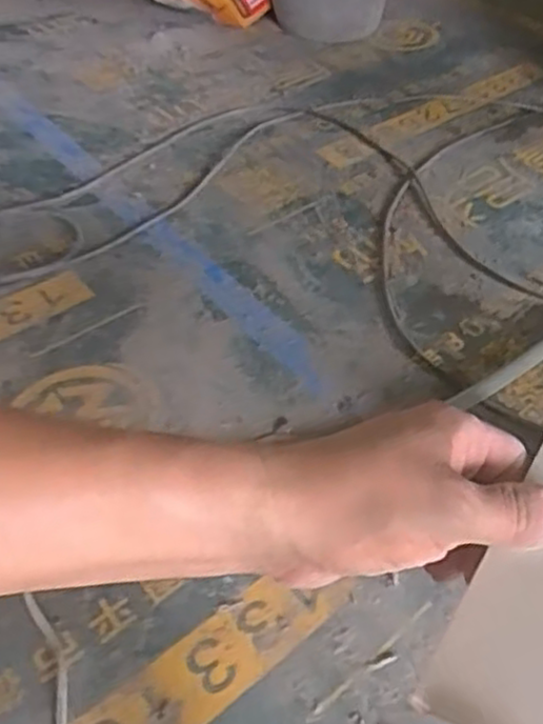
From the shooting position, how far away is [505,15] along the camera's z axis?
149.8 cm

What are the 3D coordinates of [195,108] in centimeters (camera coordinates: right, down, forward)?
(-13.3, -44.7, 128.0)

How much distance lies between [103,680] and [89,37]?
1292 mm

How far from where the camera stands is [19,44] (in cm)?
143.4

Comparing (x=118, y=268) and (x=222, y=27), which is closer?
(x=118, y=268)

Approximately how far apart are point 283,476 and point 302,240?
75.5cm

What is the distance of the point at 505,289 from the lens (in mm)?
929

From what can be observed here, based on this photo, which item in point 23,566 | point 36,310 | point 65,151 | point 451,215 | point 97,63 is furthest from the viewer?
point 97,63

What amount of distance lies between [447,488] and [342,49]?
1335mm

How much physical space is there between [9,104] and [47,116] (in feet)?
0.335

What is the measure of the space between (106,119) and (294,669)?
954 mm

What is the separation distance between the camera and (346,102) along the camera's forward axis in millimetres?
1271

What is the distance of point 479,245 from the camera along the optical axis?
3.256 ft

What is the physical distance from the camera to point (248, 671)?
636mm

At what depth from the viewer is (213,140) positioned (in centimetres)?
120.6

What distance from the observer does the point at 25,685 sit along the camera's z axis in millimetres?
639

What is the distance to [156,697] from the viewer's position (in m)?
0.625

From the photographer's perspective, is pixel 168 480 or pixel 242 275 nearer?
pixel 168 480

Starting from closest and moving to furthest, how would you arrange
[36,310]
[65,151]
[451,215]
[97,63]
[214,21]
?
[36,310] → [451,215] → [65,151] → [97,63] → [214,21]

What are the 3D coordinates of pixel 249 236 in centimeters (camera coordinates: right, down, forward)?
(-2.8, -17.7, 102.2)

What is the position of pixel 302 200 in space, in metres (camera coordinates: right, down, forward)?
(0.047, -0.240, 1.073)

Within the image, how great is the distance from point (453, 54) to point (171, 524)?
4.568 ft

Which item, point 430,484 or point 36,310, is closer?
point 430,484
